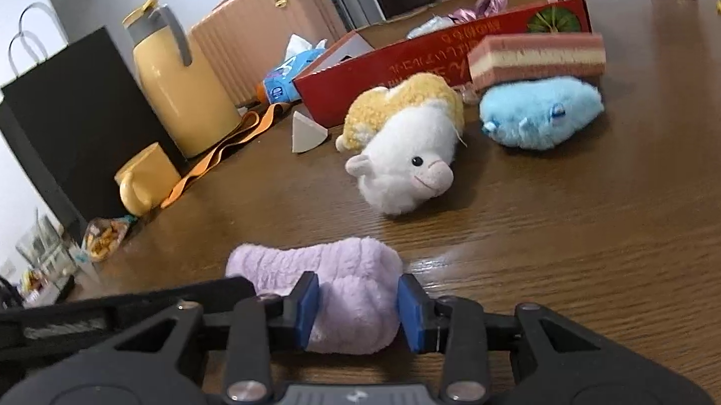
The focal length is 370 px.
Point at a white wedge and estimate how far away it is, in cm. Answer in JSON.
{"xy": [308, 134], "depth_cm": 40.0}
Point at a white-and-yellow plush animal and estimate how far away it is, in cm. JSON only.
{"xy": [403, 154], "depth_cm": 21.8}
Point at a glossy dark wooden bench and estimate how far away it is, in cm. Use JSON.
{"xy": [608, 234], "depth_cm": 15.1}
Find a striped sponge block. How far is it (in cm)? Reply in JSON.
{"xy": [538, 56], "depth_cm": 22.8}
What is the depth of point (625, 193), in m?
0.16
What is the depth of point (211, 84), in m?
0.63
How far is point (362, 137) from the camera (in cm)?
28.9
